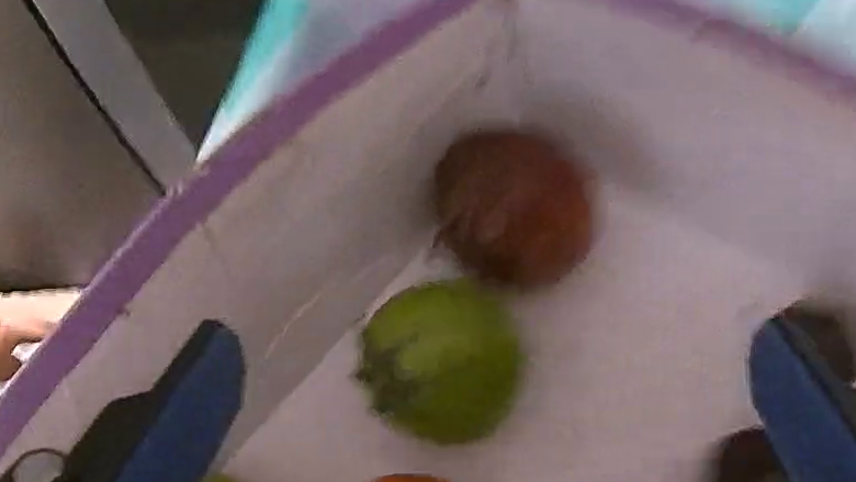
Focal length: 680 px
To end up at the brown apple @ (516,205), should the purple-rimmed white box @ (721,36) be nudged left or right?
=> left
In the robot's view, is the big green fruit @ (441,360) narrower than 140 mm?
=> Yes
Is the brown apple @ (516,205) too wide for the fingers, given they open to 100 mm?
=> No
Seen from the wrist camera, is moving the purple-rimmed white box @ (721,36) toward the big green fruit @ (441,360) a move to the right or to the left?
=> left
Measured from the brown apple @ (516,205), is the purple-rimmed white box @ (721,36) up or down in the camera frame?
=> up
Relative to the photo, should the brown apple @ (516,205) be pushed down or up so it arrives at the big green fruit @ (441,360)?
=> down
